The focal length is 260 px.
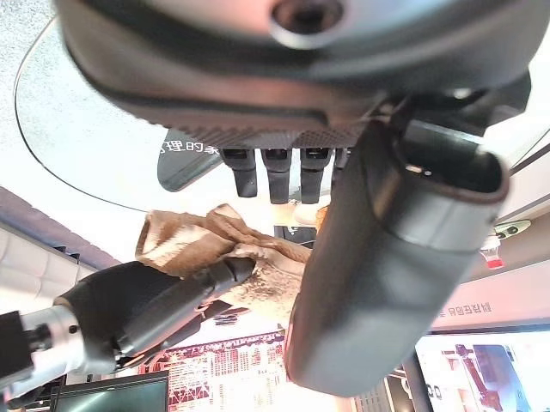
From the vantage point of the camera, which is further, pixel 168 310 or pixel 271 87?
pixel 168 310

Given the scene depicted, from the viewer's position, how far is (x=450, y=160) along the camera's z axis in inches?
2.24

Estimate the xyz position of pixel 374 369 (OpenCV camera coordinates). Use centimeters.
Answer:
(2.6, 4.7, 8.0)

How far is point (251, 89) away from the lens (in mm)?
52

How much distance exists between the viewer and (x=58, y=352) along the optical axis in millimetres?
189

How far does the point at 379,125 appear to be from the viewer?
0.059 meters

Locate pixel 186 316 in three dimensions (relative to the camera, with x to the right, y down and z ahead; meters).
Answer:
(-0.083, 0.082, 0.213)

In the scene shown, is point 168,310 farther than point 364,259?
Yes

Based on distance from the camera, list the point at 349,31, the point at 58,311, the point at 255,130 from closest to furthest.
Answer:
the point at 349,31 < the point at 255,130 < the point at 58,311

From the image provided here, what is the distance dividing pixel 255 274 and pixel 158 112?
196 mm

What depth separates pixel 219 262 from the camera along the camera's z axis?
23.2 cm

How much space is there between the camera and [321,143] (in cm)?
8.3

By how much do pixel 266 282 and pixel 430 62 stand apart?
0.722 ft

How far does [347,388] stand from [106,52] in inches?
4.36

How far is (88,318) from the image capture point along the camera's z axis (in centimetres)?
20.9

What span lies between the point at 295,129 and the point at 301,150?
0.212ft

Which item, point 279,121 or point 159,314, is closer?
point 279,121

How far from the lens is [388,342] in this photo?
0.235ft

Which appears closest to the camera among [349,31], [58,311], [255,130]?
[349,31]

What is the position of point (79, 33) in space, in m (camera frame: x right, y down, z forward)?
(-0.036, -0.032, 0.045)

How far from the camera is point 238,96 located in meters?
0.054

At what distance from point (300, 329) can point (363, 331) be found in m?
0.024
